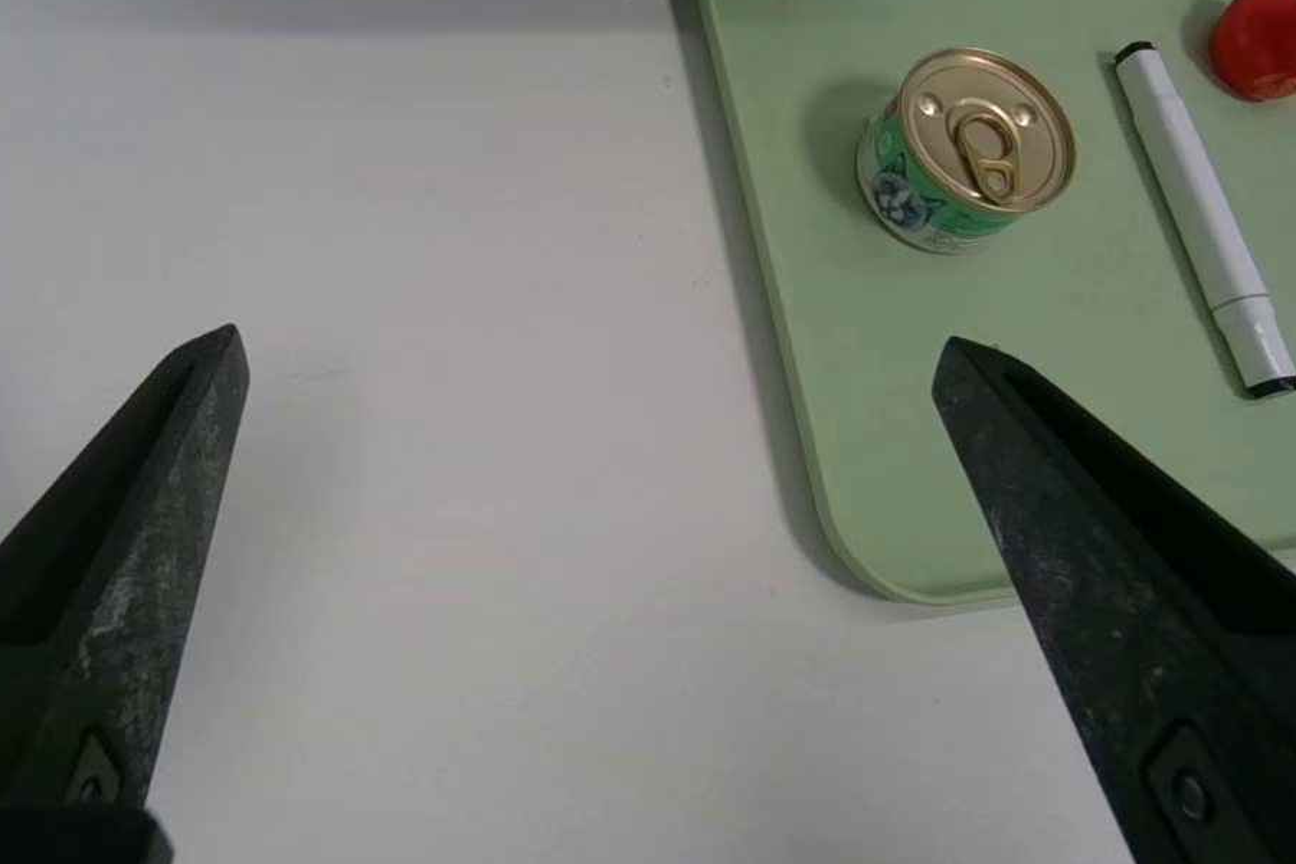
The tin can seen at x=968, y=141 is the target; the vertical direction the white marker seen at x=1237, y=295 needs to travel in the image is up.
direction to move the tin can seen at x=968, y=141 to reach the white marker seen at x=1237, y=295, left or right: right
